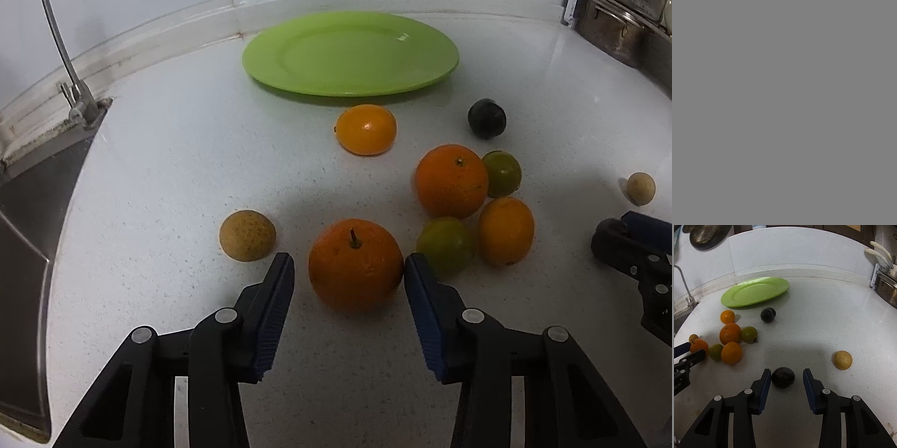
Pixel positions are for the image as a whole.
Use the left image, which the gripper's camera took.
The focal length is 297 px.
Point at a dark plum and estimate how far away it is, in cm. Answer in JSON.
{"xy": [486, 118], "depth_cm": 18.9}
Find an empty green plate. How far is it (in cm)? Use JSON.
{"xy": [352, 50], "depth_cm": 28.9}
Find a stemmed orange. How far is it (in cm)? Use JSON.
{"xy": [355, 265], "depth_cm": 10.3}
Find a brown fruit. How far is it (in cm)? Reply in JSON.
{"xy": [247, 241], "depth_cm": 13.0}
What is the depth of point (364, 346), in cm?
11.5
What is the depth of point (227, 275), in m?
0.14
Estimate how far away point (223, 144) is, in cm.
20.2
